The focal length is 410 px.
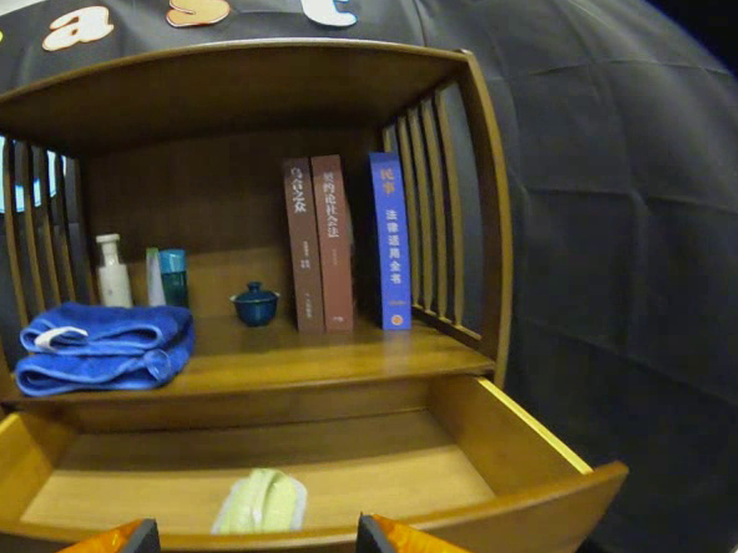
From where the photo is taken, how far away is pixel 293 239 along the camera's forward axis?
1.728 ft

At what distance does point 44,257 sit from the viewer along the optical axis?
429 millimetres

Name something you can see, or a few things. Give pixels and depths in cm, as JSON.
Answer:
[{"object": "folded blue towel", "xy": [105, 348], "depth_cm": 33.0}, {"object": "cabinet", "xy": [485, 208], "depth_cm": 41.6}, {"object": "teal cup", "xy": [172, 277], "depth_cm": 52.2}, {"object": "countertop", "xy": [323, 364], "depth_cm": 41.2}, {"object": "small lidded blue bowl", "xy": [257, 304], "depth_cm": 55.7}, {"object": "white bottle", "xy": [112, 270], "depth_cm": 50.2}]

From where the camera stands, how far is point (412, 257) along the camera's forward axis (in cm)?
60.4

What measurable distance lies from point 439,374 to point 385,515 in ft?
0.534

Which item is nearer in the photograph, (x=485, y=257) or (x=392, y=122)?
(x=485, y=257)

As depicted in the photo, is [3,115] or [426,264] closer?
[3,115]

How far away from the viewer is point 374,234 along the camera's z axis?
0.561 meters

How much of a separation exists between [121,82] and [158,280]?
33.1cm

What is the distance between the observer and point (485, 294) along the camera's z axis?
426 mm

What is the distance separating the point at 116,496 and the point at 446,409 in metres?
0.397

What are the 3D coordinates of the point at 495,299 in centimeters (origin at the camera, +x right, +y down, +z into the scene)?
(13.1, 2.1, 40.8)

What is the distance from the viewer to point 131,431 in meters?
0.428

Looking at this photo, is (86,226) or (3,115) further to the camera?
(86,226)

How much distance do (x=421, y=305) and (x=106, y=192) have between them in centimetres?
56.4

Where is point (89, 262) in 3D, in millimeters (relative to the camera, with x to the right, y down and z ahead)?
(-453, -50, 565)

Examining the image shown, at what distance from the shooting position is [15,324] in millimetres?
753

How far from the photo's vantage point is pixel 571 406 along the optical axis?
2.876 ft
